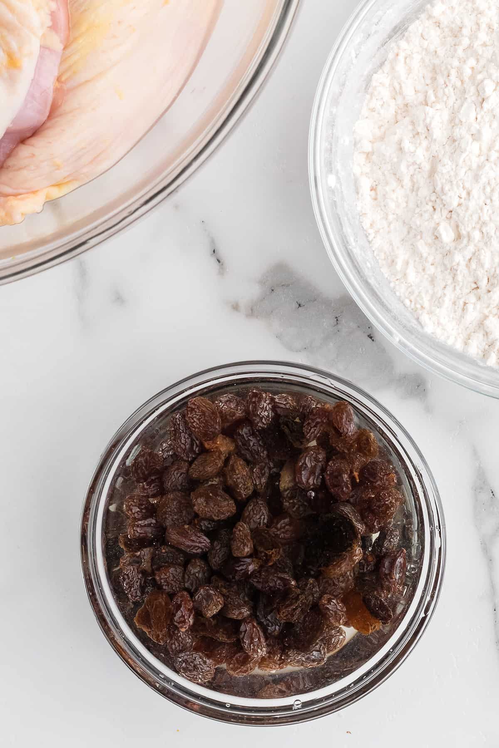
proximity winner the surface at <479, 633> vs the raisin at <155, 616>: The raisin at <155, 616>.
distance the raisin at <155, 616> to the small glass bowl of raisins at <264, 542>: 4 cm.
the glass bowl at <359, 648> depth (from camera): 29 cm.
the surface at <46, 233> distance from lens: 24 cm.
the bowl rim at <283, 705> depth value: 29 cm.
